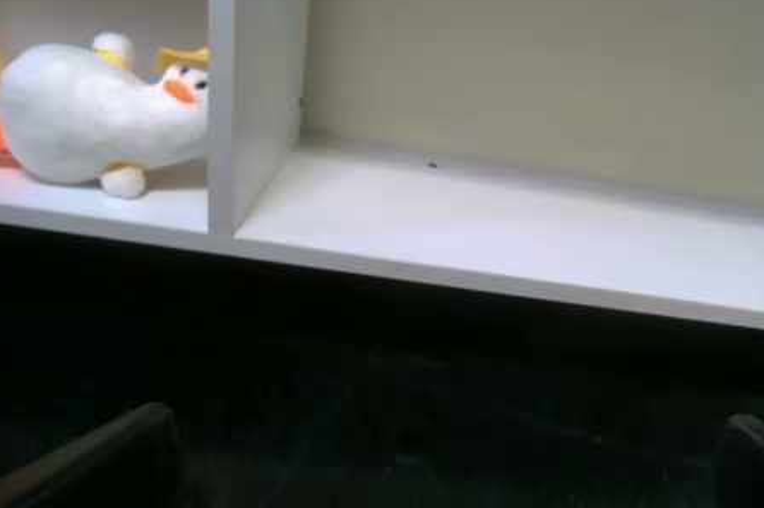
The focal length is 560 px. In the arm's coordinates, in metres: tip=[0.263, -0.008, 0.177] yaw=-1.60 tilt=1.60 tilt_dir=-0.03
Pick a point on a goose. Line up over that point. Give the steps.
Goose: pixel (93, 105)
Going straight down, the gripper lands: below the picture
Gap right in the picture: about -0.196 m
Gap up in the picture: about 0.226 m
Picture right, in the arm's axes = (cos(yaw), sin(yaw)) = (cos(-1.60), sin(-1.60)) = (-0.029, -1.000)
Picture up, in the arm's axes = (-sin(yaw), cos(yaw)) = (1.000, -0.029)
Move = gap right * picture right + gap up * picture up = -0.196 * (-0.029, -1.000) + 0.226 * (1.000, -0.029) = (0.232, 0.189) m
New position = tip + move = (0.263, -0.008) + (0.232, 0.189) = (0.495, 0.181) m
Length of the move = sqrt(0.232^2 + 0.189^2) = 0.299 m
Lined up already (within 0.02 m)? 0.299 >= 0.02, so no
